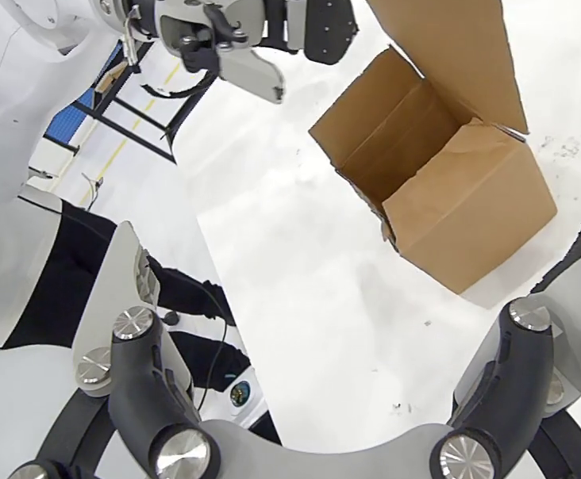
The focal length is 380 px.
Of the carton at <467, 206> and the surface at <559, 349>, which lies nearer to the camera? Answer: surface at <559, 349>
Depth reading at the surface at <513, 431>, in centimetres? Answer: 6.2
How much distance separates the camera from the surface at <76, 50>, in centimetres? Answer: 34.5
Guess how far the surface at <107, 373> is from the lens. (Unit: centimetres) Answer: 8.9
is the surface at <181, 385> nearer to camera compared to the surface at <444, 190>
Answer yes or no. Answer: yes
From this vantage point, how far off is the surface at <430, 98>, in centimetres? Answer: 20.9
